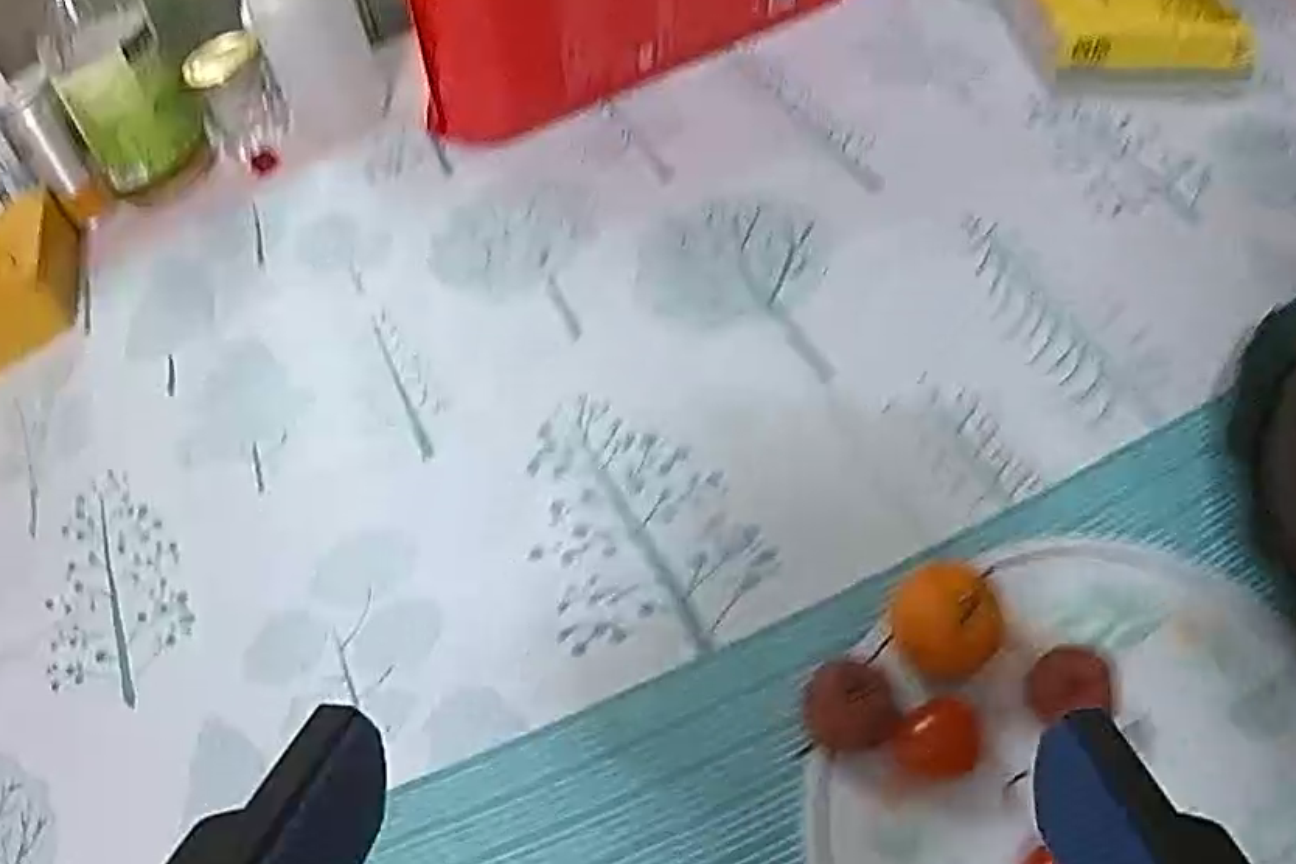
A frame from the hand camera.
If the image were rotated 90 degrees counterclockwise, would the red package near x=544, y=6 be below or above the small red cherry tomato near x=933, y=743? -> below
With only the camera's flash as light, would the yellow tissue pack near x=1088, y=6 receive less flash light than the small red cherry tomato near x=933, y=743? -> yes
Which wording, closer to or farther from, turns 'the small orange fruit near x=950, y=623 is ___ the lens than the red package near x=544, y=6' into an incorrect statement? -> farther from
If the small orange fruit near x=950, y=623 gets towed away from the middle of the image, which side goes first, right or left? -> right
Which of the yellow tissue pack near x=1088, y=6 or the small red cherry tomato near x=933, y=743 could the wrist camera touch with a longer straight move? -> the yellow tissue pack
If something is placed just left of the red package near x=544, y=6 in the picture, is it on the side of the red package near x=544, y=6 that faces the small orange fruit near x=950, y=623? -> no
